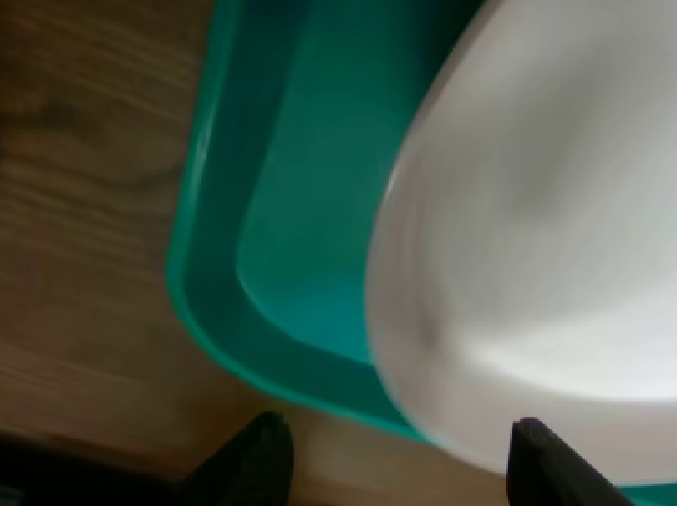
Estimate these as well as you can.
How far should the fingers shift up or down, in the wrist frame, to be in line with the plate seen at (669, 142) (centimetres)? 4.0 cm up
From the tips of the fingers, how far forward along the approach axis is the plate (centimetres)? 4.9 cm
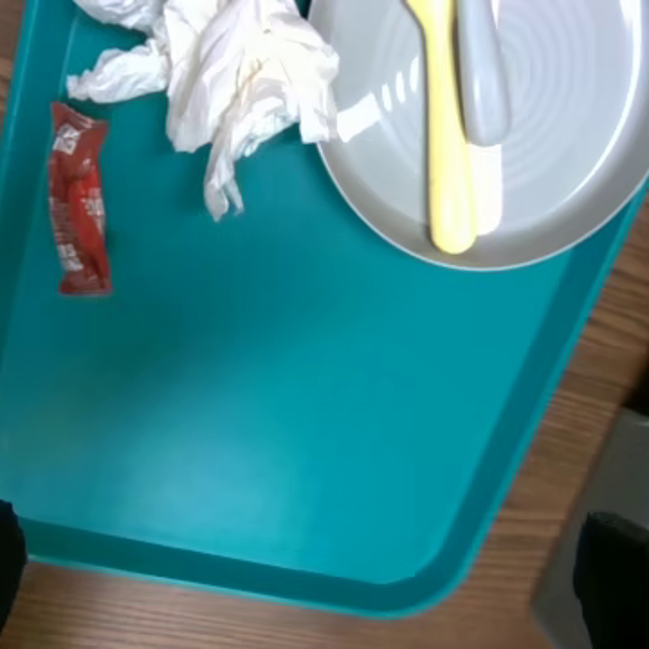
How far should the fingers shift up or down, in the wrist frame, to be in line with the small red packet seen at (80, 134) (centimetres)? 3.5 cm up
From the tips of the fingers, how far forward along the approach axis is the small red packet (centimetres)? 19.6 cm
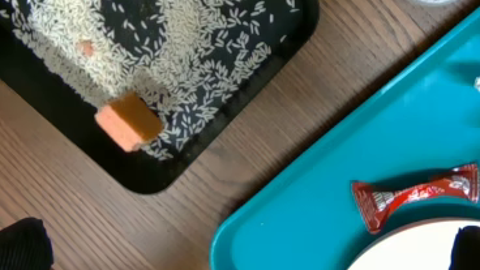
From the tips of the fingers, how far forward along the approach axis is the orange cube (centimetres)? 17.8 cm
